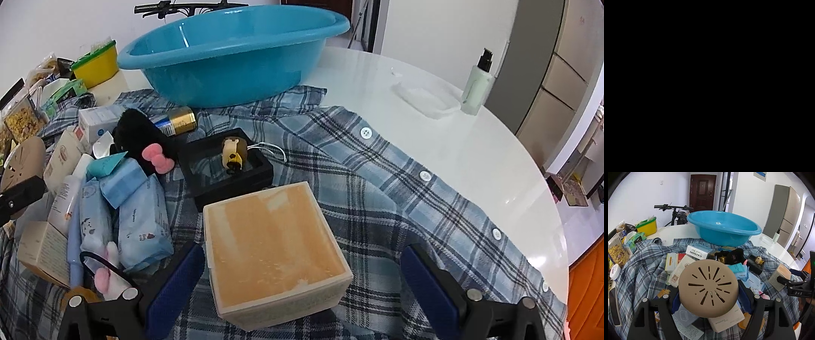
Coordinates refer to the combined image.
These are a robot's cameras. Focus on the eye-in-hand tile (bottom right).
Quick one: depth of the glossy blue plastic basin at pixel 724,229? Answer in a sentence.
Along the camera's viewing axis, the glossy blue plastic basin at pixel 724,229 is 20.4 centimeters out.
What's the depth of the round tan disc at pixel 708,288 in this frame? Answer in a sentence.
The image puts the round tan disc at pixel 708,288 at a depth of 8.6 centimeters.
Please determine how far apart the round tan disc at pixel 708,288 and the glossy blue plastic basin at pixel 724,229 are. Answer in a sentence.
The segment joining the round tan disc at pixel 708,288 and the glossy blue plastic basin at pixel 724,229 has a length of 16.9 centimeters.
